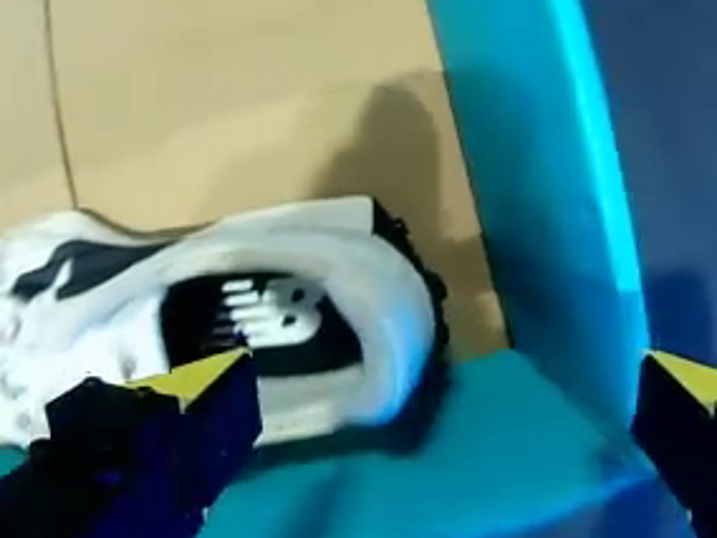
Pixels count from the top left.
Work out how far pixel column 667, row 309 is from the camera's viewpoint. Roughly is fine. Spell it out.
twenty-eight centimetres

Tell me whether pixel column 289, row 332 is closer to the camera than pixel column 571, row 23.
no

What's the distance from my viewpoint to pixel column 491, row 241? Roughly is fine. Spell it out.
twenty-six centimetres

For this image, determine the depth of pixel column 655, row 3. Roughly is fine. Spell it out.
twenty-five centimetres

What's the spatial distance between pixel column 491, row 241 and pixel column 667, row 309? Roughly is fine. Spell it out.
thirteen centimetres

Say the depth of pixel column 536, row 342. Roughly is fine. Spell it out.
twenty-three centimetres

